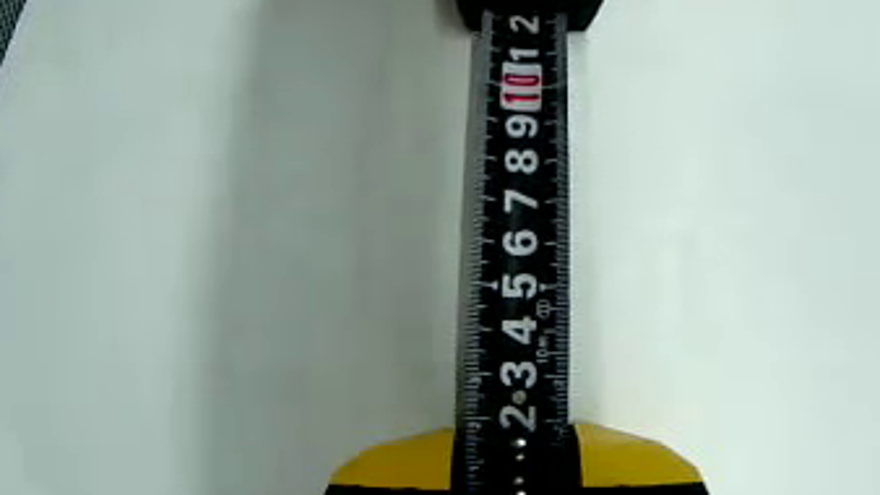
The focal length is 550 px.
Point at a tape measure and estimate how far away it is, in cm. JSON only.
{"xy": [511, 465], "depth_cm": 10.4}
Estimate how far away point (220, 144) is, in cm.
15.4
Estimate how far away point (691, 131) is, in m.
0.15
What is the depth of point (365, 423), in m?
0.13
